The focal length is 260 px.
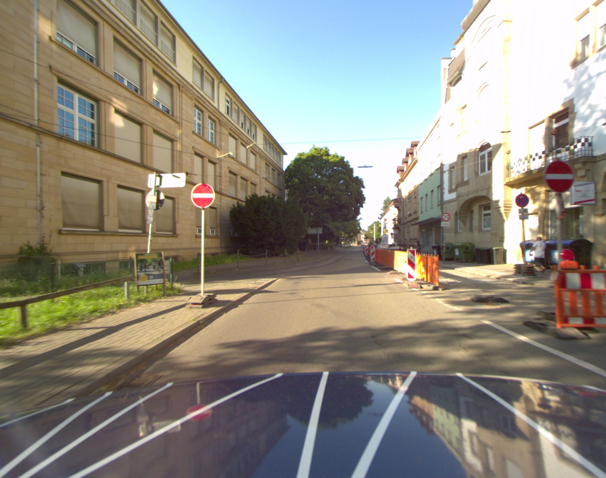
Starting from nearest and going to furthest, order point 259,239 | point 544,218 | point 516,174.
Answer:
point 544,218
point 516,174
point 259,239

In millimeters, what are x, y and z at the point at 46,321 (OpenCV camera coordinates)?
(-4878, 1596, 5459)

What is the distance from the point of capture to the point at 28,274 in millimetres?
10571

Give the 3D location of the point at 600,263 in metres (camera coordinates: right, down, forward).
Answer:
(12.62, 1.02, 9.82)

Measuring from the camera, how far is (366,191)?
43608 mm

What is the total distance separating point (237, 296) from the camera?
8.28 meters

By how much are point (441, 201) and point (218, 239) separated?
20339 millimetres

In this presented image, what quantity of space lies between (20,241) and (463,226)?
24317mm

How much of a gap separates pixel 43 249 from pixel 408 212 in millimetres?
38013

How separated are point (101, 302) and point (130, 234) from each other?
973 centimetres

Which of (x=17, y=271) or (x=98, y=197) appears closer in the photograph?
(x=17, y=271)

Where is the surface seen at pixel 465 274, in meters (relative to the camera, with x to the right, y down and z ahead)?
(9.15, 2.01, 13.71)

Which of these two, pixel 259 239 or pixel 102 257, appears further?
pixel 259 239

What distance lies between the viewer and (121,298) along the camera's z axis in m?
7.55

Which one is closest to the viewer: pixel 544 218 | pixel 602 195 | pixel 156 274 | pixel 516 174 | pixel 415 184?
pixel 156 274

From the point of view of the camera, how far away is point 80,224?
13.1 m

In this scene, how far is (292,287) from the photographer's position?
382 inches

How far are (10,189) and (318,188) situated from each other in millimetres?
30290

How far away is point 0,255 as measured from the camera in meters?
10.3

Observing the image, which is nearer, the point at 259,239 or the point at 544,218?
the point at 544,218

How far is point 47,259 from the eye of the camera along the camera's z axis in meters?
11.5

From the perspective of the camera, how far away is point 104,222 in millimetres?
13933

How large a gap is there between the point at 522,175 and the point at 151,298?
1861 centimetres
